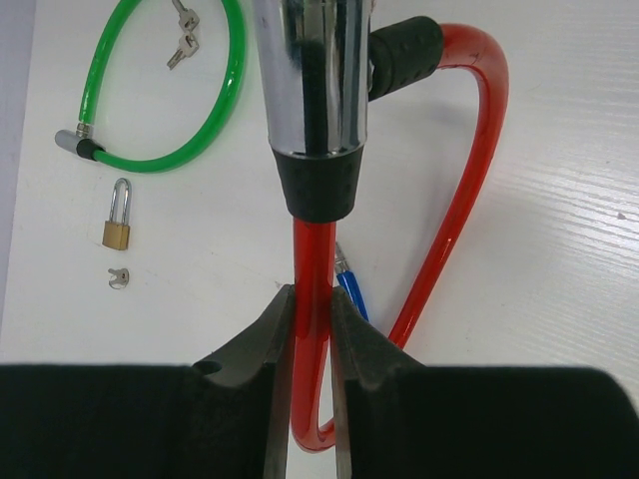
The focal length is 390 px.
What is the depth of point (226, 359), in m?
0.079
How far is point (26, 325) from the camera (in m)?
0.513
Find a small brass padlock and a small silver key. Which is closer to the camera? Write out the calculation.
Small brass padlock: pixel (116, 232), depth ≈ 39.6 cm
Small silver key: pixel (190, 45), depth ≈ 34.4 cm
Depths: 34.4 < 39.6
Answer: small silver key
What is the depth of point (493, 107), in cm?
17.8
